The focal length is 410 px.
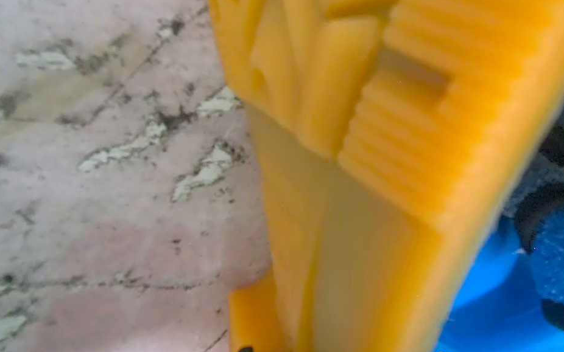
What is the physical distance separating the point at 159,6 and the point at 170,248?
0.056 m

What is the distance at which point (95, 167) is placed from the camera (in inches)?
3.84

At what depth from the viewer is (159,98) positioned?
98mm

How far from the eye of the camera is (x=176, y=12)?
94mm

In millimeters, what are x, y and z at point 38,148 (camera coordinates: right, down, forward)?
(-51, -6, 92)

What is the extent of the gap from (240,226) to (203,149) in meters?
0.024

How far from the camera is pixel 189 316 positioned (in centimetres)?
12.0

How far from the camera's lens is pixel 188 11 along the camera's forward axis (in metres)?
0.095

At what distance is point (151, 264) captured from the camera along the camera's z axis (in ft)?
0.362

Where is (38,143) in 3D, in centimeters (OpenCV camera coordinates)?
(-5.0, -0.7, 9.1)

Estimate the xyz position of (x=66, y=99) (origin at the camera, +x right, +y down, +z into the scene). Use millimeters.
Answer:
(-45, -16, 91)

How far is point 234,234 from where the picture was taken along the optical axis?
0.118 metres

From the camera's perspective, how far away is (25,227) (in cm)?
9.5

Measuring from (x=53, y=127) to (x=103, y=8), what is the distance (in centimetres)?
2.6

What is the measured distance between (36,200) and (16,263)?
0.046 ft

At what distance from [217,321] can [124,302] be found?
0.027m

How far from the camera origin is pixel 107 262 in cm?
10.5

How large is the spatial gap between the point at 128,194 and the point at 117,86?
2.4 cm
